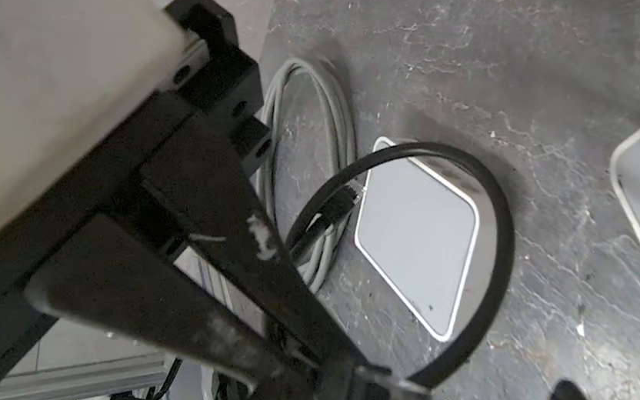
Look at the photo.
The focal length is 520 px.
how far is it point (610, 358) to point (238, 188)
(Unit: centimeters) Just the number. 15.7
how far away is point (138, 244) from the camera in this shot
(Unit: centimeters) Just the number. 12.8
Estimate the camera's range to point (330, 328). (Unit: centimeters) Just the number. 13.7
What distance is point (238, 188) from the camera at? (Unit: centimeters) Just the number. 13.3
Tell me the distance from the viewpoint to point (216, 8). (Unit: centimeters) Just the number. 14.6
